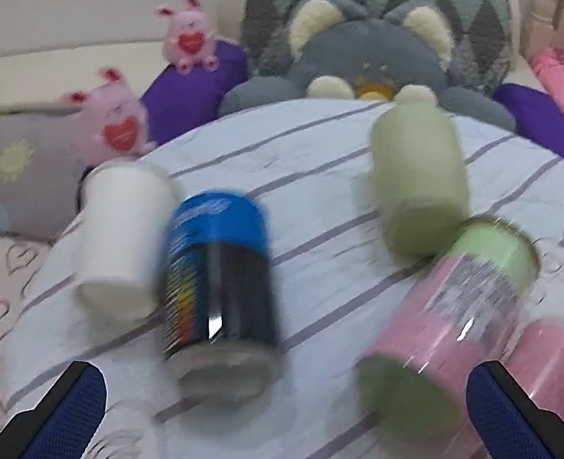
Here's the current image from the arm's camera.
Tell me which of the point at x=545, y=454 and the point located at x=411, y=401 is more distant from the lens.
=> Of the two, the point at x=545, y=454 and the point located at x=411, y=401, the farther is the point located at x=411, y=401.
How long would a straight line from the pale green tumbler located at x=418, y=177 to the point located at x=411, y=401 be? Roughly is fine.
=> Measured in 3D, the distance from the pale green tumbler located at x=418, y=177 to the point located at x=411, y=401 is 155 mm.
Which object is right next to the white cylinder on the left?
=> The blue and black can-like object is right next to the white cylinder.
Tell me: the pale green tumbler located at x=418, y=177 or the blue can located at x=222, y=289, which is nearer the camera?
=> Between the blue can located at x=222, y=289 and the pale green tumbler located at x=418, y=177, the nearer to the camera turns out to be the blue can.
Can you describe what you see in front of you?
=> Several cylindrical, can-like or cup-like objects stand or lie on a white surface with dark stripes, including white, blue and black, pale green, and pink and green ones. Behind them are a large grey plush toy and small pink plush figures with red hearts. Two dark gripper tips show at the bottom corners, and the picture is rather blurry.
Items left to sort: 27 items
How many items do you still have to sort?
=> I still have 27 items to sort.
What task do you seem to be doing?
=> I seem to be reaching towards the cylindrical objects on the striped surface, perhaps to pick up or arrange them.
